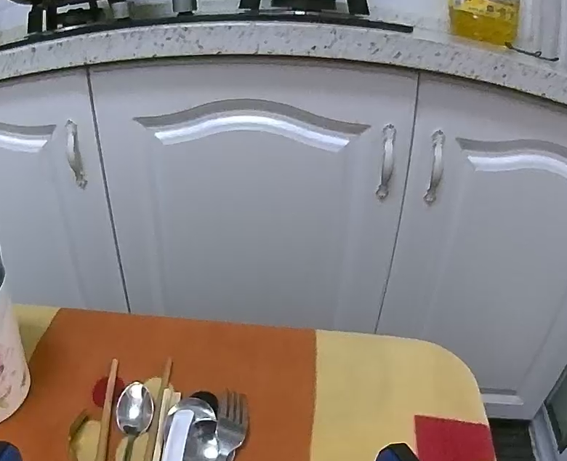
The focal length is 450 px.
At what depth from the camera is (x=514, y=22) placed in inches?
34.06

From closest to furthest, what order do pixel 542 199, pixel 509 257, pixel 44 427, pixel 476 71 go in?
pixel 44 427
pixel 476 71
pixel 542 199
pixel 509 257

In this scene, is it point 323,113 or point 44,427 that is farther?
point 323,113

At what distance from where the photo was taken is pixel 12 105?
0.59 meters

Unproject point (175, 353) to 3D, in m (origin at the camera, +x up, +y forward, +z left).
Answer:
(-0.109, 0.379, 0.095)

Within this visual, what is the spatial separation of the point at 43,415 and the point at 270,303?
478mm

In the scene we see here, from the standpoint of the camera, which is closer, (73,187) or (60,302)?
(73,187)

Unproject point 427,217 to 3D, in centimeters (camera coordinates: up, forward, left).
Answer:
(2.7, 65.5, -21.7)

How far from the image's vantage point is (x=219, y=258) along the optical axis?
713mm

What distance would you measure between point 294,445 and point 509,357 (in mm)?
656

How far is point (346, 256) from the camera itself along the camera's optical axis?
27.40 inches

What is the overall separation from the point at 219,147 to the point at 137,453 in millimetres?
439

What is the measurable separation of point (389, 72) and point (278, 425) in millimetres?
452

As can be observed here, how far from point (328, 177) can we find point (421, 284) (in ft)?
0.79

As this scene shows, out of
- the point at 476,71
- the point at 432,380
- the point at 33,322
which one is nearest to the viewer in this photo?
the point at 432,380

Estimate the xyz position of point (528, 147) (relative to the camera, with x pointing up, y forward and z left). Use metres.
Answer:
(0.138, 0.587, -0.363)

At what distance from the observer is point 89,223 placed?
0.69 meters

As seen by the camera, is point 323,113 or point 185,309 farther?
point 185,309

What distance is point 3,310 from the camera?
0.28m

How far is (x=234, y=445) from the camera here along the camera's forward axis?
0.29 m

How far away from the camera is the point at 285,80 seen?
57.1 cm

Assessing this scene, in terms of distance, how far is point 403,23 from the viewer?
1.02 meters

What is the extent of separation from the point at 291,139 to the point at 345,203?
4.76 inches
